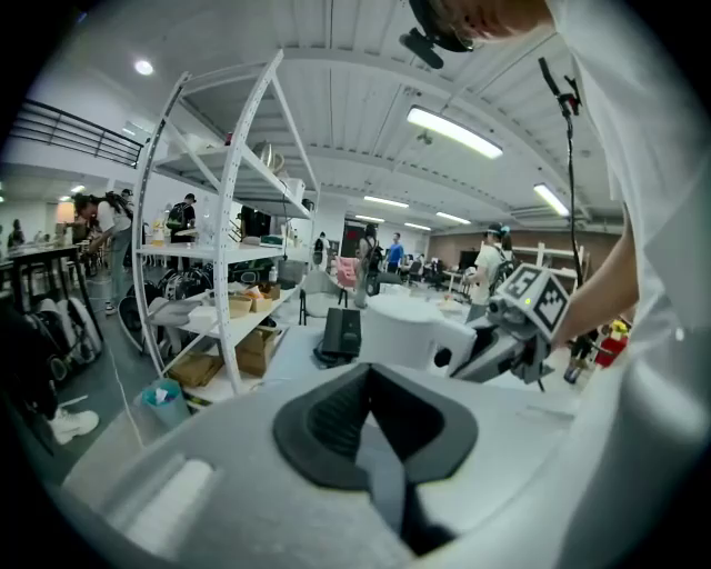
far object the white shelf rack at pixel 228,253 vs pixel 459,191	Pixel 459,191
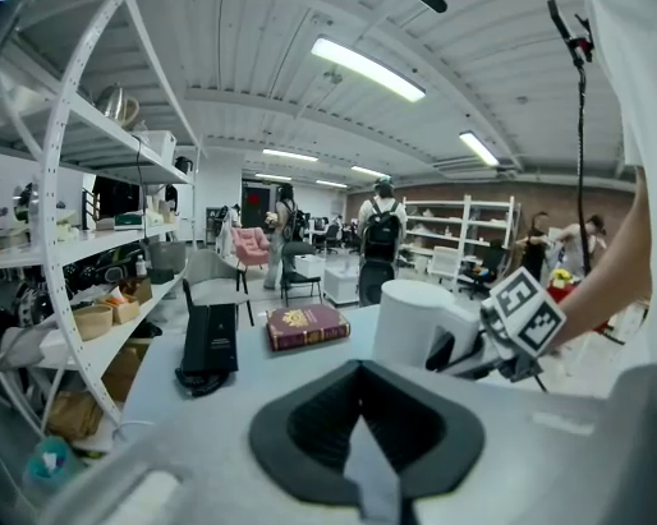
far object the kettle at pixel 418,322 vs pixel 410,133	Pixel 410,133
